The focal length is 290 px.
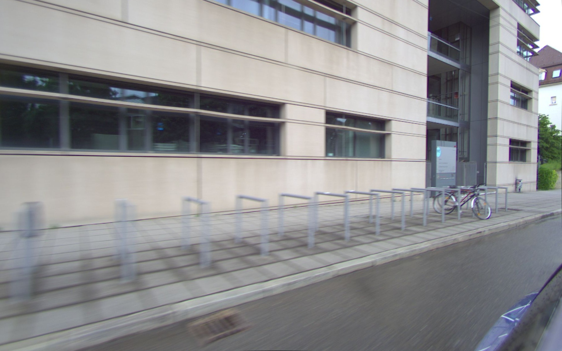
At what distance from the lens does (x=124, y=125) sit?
7.44 m

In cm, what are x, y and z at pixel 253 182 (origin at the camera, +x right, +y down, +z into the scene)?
(-73, 29, 904)

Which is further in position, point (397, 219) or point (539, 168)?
point (539, 168)

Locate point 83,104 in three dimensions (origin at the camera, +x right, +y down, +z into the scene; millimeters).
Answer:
(-4653, -1558, 6995)

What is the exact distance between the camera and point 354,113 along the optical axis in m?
11.9

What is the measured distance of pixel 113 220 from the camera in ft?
22.5

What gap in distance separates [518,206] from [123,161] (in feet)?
49.3

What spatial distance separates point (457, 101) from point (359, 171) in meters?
18.1

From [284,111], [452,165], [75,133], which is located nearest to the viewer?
[75,133]

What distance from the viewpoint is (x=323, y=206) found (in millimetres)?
10515

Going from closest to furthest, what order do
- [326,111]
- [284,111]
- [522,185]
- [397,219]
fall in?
[397,219] < [284,111] < [326,111] < [522,185]

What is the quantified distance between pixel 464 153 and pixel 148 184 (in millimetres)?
25103

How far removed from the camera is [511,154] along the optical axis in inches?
914

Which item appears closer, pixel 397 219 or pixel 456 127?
pixel 397 219

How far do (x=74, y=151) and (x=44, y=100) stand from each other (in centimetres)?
144

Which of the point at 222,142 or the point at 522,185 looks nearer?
the point at 222,142

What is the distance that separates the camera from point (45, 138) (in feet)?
21.5

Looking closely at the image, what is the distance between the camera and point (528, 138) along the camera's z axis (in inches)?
935

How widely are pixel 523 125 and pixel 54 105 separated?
1162 inches

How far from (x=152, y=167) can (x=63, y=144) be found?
1.90m

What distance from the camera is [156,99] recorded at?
7.88m

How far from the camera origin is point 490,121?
20.7 m

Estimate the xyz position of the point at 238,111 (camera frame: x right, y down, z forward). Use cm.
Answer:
(-123, -185, 924)
